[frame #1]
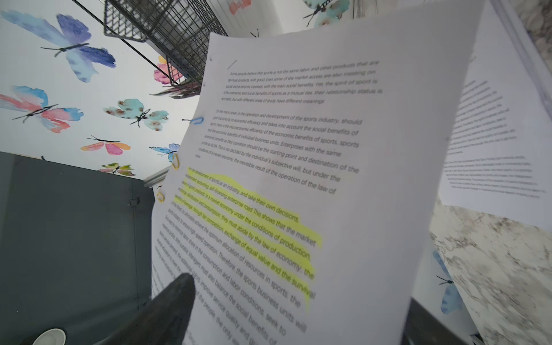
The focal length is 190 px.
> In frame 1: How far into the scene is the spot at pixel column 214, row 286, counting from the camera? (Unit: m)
about 0.118 m
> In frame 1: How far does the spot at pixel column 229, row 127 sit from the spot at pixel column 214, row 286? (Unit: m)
about 0.105 m
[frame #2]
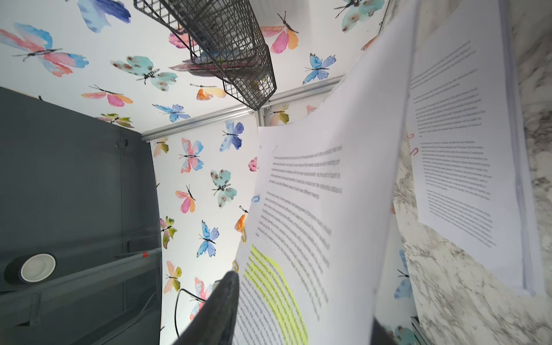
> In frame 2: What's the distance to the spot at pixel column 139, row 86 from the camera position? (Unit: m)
about 0.589 m
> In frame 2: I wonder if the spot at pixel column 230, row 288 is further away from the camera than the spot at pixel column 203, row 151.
no
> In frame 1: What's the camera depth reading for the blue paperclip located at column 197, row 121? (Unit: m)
about 0.187 m
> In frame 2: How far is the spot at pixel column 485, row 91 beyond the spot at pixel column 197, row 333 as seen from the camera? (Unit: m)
about 0.150 m
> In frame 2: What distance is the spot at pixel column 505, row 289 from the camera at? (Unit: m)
about 0.232 m
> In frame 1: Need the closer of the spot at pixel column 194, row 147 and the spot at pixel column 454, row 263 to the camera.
the spot at pixel column 194, row 147
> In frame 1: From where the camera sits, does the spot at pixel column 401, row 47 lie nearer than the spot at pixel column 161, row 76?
yes
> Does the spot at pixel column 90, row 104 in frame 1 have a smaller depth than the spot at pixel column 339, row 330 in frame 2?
no
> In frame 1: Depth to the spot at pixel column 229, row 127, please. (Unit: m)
about 0.155 m
